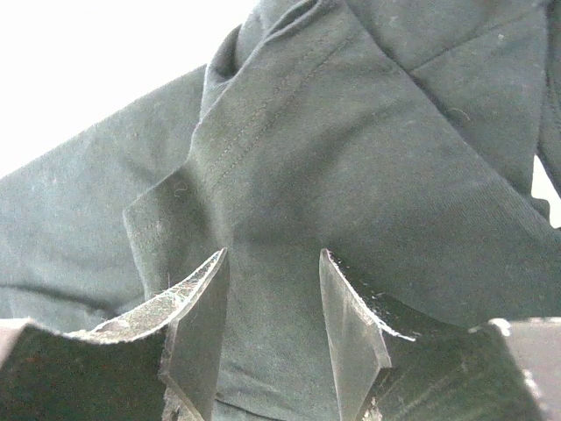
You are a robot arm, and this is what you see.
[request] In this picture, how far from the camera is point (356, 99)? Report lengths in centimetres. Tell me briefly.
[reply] The z-distance from the camera to point (356, 99) is 14.1 centimetres.
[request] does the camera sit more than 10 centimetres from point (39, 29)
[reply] Yes.
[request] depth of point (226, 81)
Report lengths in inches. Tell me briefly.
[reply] From where the picture was taken, point (226, 81) is about 6.3 inches away.
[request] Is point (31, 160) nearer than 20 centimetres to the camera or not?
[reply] No.
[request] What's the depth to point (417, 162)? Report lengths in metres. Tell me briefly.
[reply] In camera coordinates, point (417, 162) has a depth of 0.135 metres.
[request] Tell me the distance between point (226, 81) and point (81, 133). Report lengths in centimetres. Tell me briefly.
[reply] The segment joining point (226, 81) and point (81, 133) has a length of 12.6 centimetres.
